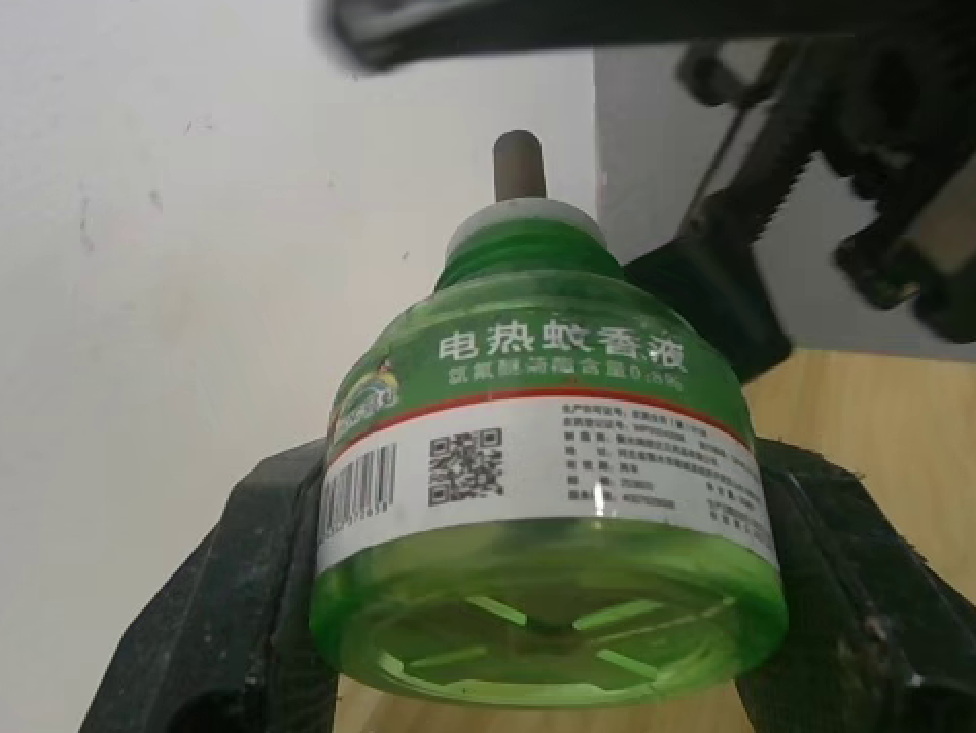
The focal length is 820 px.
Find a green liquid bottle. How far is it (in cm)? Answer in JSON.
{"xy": [544, 464], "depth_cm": 6.1}
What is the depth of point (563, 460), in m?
0.061
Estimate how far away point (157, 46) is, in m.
0.252
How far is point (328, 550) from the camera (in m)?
0.069
